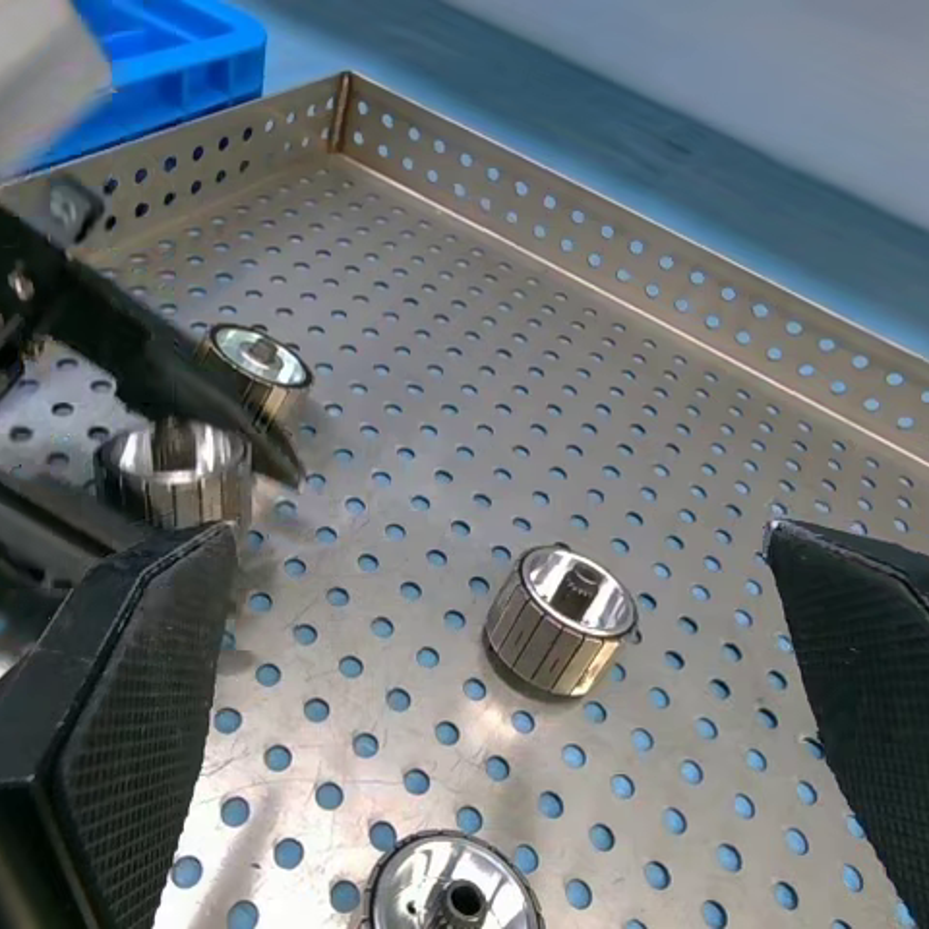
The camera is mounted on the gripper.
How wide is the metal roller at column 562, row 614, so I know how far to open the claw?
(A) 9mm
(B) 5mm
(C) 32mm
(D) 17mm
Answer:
(C) 32mm
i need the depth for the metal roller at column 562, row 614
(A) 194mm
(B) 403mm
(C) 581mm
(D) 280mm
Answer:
(A) 194mm
